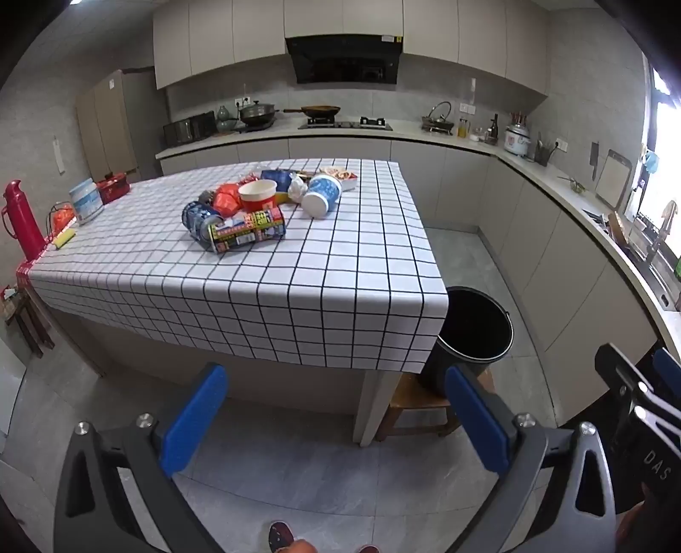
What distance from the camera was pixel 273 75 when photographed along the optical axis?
68.50 inches

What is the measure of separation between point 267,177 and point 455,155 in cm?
174.8

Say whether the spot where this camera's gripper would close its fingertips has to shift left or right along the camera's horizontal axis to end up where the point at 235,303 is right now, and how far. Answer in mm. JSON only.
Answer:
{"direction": "left", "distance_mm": 144}

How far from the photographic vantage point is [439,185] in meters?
1.847

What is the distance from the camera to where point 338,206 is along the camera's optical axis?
21.14 inches

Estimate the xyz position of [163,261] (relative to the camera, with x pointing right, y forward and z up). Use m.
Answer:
(-0.317, 0.413, 0.053)

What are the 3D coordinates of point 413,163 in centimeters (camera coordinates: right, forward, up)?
(62.7, 175.8, 97.2)

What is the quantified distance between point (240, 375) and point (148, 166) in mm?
2325

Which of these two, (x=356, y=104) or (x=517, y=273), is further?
(x=356, y=104)

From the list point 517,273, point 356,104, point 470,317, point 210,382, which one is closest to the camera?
point 210,382

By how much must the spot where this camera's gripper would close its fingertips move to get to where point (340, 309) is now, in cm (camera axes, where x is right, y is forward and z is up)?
(1.2, 22.4, 0.8)

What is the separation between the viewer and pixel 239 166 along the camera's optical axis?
83.5 centimetres

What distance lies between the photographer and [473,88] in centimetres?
157.7

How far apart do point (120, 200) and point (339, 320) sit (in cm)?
103.4

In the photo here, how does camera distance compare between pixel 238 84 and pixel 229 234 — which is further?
pixel 238 84

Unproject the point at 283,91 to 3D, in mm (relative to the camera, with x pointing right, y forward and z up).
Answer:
(-449, 1870, 1847)

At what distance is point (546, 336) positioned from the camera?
109.0 centimetres

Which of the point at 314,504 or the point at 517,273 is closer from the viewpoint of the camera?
the point at 314,504

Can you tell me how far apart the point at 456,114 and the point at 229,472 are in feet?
10.014

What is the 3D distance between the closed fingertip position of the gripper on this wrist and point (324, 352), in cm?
30.9

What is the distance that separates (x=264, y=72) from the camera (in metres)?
1.715

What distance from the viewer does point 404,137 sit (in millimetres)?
1626

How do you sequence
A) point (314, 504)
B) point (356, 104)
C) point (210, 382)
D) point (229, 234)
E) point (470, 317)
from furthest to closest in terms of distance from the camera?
point (356, 104)
point (314, 504)
point (470, 317)
point (229, 234)
point (210, 382)

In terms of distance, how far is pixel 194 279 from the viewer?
14.60 inches

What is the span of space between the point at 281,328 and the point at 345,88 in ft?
7.743

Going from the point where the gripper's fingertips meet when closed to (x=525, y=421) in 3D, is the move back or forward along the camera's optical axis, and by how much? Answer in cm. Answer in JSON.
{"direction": "back", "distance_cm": 6.7}

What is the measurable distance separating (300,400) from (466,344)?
2.237 feet
